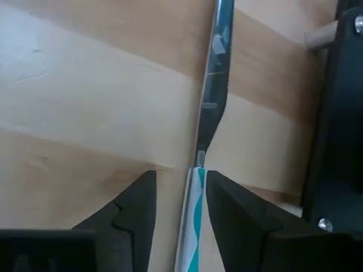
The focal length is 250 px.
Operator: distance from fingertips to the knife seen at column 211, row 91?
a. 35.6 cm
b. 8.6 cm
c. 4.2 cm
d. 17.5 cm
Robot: c. 4.2 cm
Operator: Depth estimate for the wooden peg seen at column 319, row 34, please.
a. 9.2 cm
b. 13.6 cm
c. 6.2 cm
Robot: b. 13.6 cm
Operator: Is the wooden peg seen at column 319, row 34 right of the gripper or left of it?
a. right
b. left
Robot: a. right
